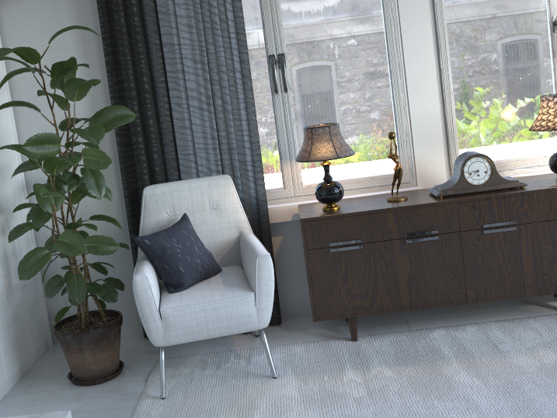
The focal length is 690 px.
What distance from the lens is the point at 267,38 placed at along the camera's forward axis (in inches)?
135

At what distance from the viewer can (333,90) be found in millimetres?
3509

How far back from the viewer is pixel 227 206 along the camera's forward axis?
332cm

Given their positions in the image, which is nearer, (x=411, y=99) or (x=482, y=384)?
(x=482, y=384)

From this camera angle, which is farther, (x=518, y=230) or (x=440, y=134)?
(x=440, y=134)

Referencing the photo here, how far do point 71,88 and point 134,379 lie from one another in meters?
1.32

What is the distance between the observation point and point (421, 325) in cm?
334

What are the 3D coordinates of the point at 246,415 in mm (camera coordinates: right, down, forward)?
(-121, 773, 2636)

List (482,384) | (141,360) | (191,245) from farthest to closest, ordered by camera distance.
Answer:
(141,360), (191,245), (482,384)

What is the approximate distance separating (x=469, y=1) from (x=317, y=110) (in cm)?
93

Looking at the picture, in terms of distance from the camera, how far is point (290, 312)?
3.69 meters

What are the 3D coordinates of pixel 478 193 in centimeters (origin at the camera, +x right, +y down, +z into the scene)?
(91, -7, 317)

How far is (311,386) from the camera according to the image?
2.82m

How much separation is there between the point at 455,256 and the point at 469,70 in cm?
100

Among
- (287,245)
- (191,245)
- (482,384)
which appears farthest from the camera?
(287,245)

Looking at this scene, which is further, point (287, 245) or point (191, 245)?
point (287, 245)

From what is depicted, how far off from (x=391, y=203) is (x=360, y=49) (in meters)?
0.85

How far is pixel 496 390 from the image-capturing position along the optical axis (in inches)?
103

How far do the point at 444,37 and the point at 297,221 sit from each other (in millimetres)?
1193

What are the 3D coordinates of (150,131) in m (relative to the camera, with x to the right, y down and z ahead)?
(-0.64, -0.38, 3.37)

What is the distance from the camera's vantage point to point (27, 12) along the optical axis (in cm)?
342

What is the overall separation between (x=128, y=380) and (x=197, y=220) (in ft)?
2.59

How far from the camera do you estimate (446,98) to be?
349 centimetres
